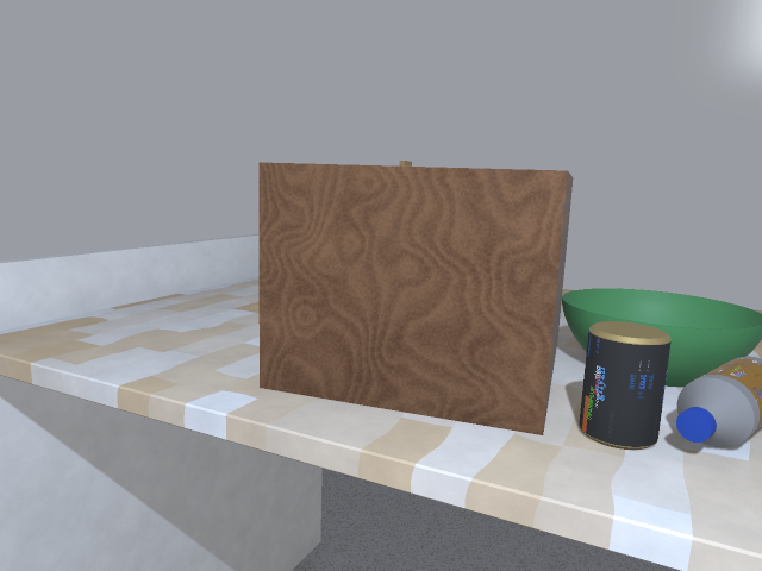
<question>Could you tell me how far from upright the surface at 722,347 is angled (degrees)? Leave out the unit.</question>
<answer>20</answer>
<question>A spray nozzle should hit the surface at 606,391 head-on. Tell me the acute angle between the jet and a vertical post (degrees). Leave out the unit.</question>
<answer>90</answer>
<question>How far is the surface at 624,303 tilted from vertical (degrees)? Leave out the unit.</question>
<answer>20</answer>
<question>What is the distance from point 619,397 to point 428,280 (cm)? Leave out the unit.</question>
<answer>21.3</answer>
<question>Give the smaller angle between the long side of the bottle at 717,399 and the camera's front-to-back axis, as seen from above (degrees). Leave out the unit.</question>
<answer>48</answer>
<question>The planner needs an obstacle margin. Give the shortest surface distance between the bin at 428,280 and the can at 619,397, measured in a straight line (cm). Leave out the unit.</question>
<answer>3.3</answer>
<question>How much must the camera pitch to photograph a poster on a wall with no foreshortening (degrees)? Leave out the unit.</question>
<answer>10</answer>
